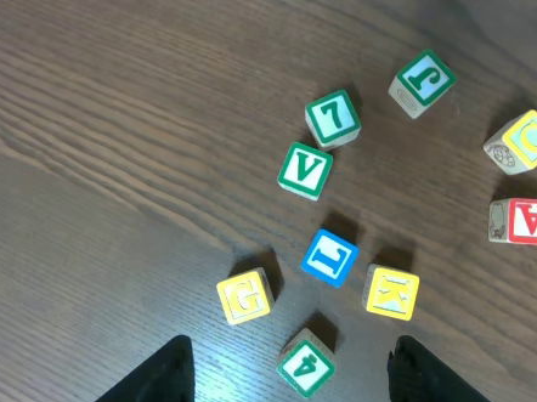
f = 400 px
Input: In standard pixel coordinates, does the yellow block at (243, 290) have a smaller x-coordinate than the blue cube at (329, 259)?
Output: yes
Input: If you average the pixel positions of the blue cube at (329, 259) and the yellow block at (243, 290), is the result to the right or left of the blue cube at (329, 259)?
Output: left
